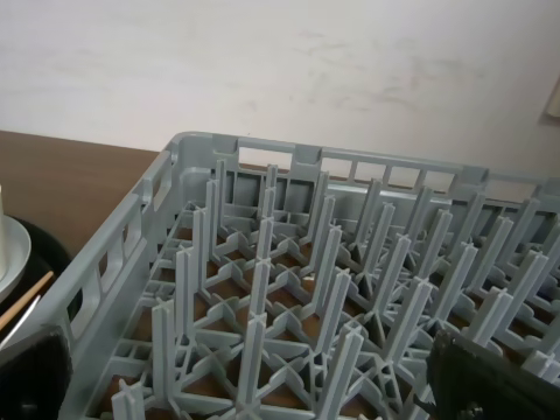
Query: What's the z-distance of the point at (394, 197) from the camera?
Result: 437 mm
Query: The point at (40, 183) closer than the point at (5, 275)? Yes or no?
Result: no
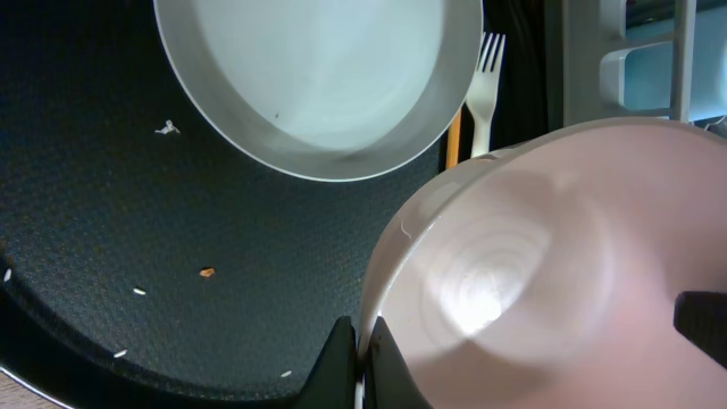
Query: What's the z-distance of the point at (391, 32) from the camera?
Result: 235 mm
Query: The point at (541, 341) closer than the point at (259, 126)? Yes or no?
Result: yes
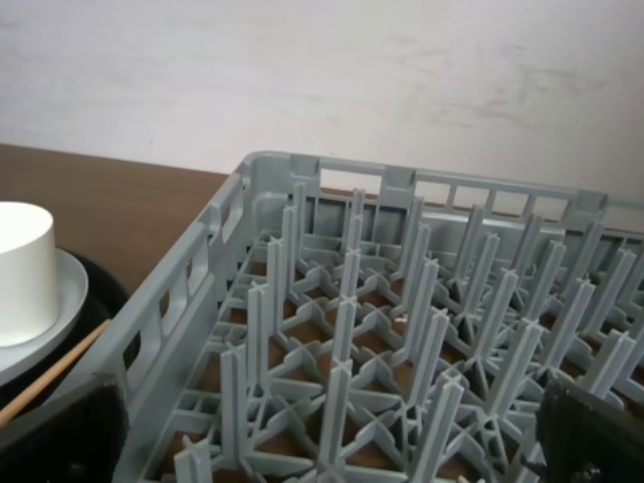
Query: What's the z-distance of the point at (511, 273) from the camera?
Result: 305 mm
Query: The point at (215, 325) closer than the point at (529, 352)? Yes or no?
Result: no
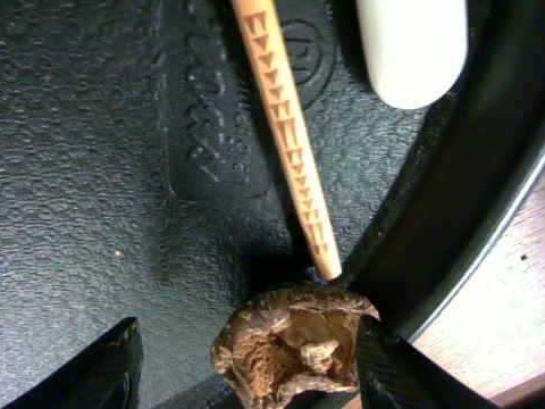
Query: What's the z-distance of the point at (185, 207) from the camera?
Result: 95 mm
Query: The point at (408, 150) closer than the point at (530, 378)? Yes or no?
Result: yes
